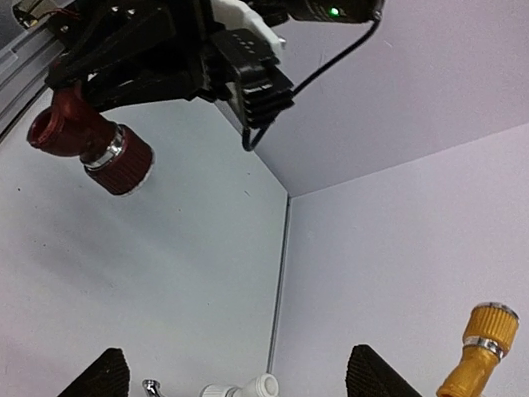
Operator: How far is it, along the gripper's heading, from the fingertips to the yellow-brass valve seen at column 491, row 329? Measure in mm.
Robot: 48 millimeters ahead.
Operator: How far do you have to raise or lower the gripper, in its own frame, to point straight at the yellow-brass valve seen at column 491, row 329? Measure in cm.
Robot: The gripper should go 6.5 centimeters down.
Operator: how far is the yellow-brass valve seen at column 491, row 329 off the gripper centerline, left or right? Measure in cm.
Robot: Should be 15.8 centimeters right.
